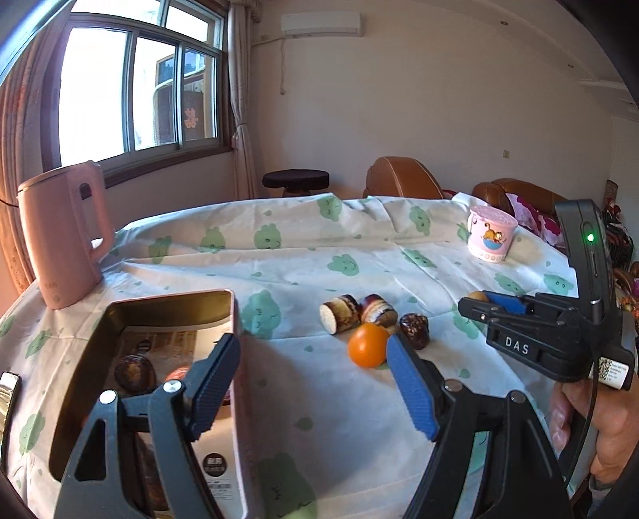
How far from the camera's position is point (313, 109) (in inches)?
79.70

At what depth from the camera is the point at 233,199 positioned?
7.164ft

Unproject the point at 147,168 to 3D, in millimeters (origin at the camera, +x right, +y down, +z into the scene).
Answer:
(-962, -612, 1087)

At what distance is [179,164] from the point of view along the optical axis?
1.372m

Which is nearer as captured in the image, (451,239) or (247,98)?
(451,239)

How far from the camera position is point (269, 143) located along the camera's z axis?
2245mm

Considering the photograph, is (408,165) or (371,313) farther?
(408,165)

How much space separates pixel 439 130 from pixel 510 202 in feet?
3.265

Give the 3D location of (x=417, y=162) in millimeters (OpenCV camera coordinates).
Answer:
(663, -702, 1337)

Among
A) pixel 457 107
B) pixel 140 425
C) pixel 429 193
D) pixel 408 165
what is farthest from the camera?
pixel 457 107

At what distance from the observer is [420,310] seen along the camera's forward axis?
262 mm

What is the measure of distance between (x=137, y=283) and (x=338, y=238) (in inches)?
12.92

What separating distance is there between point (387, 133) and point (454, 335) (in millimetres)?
2397

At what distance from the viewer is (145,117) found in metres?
1.037

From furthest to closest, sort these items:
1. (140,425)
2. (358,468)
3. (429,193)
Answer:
(429,193) → (358,468) → (140,425)

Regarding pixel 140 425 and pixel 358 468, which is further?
pixel 358 468

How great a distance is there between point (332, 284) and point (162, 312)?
7.97 inches

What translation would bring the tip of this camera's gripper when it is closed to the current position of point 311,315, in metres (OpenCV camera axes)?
(-0.001, 0.010, 0.123)

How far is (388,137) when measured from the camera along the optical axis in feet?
6.757

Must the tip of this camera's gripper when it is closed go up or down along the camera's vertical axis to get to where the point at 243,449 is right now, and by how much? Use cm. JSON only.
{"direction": "down", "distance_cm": 6.1}

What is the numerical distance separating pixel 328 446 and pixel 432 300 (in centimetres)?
20.9

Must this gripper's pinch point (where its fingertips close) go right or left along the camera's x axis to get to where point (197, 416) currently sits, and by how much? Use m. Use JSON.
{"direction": "left", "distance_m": 0.037}

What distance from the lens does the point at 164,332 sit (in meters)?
0.221

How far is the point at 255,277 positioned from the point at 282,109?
2408 millimetres

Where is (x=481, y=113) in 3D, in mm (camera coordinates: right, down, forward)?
(1762, -1677, 1679)

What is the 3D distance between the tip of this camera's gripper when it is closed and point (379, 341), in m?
0.081

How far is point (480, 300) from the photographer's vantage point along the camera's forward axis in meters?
0.179
